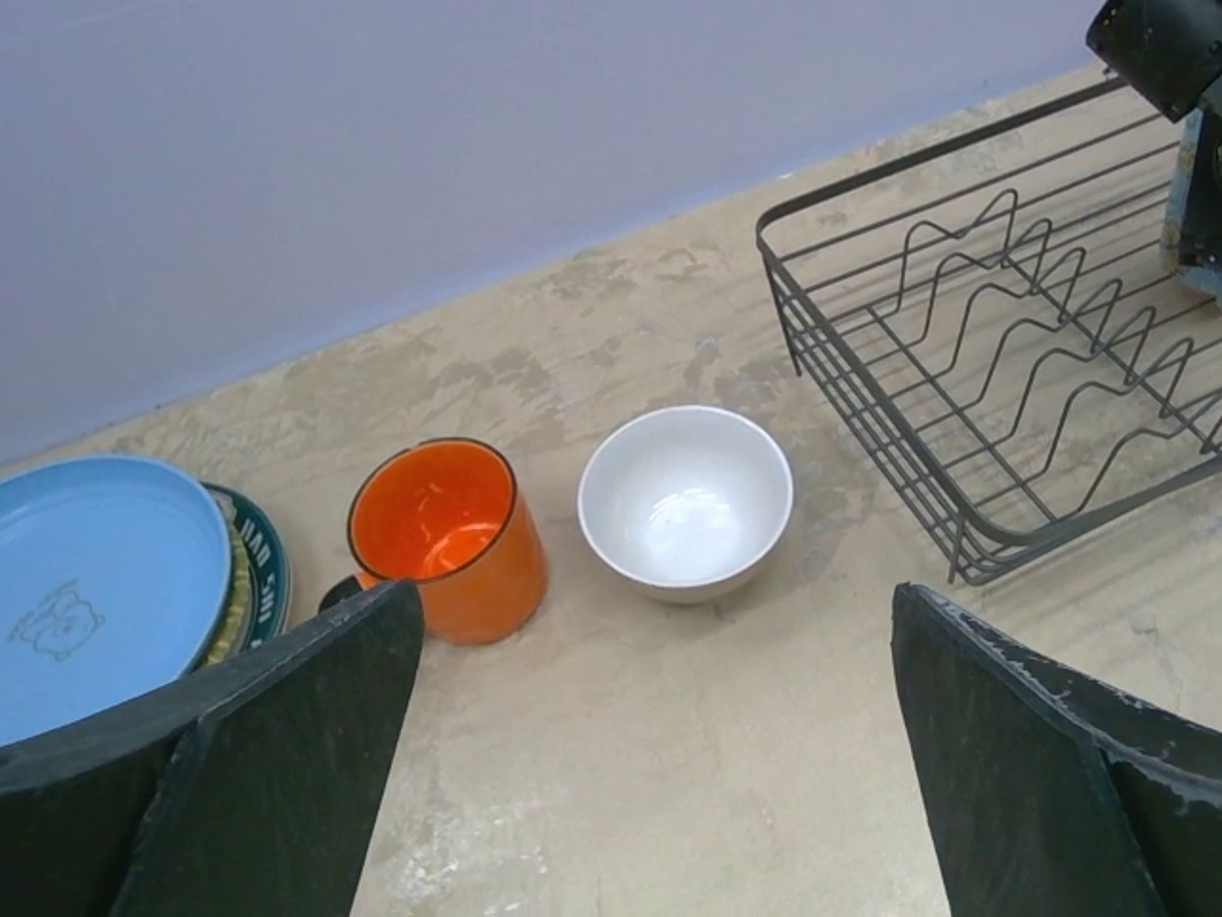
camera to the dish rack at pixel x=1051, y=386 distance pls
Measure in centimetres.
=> 53.2
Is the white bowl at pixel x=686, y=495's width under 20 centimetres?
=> Yes.
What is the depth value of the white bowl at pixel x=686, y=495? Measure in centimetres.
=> 49.2
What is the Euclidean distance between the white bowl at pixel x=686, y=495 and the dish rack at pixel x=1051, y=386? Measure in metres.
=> 0.249
